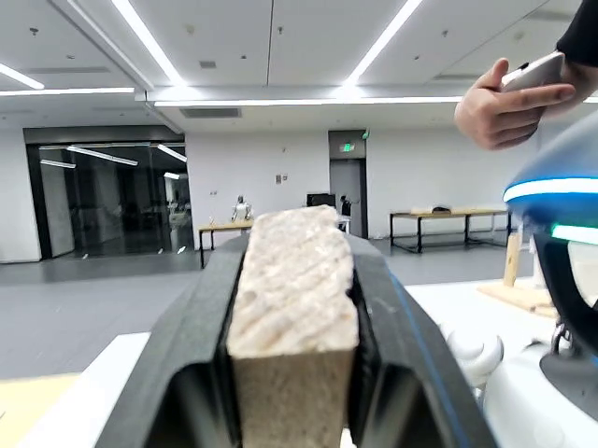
nearer the camera? the spot at [562, 90] or the spot at [306, 270]
Answer in a sentence.
=> Depth-wise, of the spot at [562, 90] and the spot at [306, 270], the nearer is the spot at [306, 270].
What's the range from the camera to the spot at [352, 315]? [millimeters] Roughly is fine. Answer in a sentence.
=> From where the picture was taken, the spot at [352, 315] is about 61 mm away.
How far back from the lens is the spot at [306, 423]? [millimeters] Roughly is fine. Answer in a sentence.
=> Measured from the camera, the spot at [306, 423] is 63 mm away.
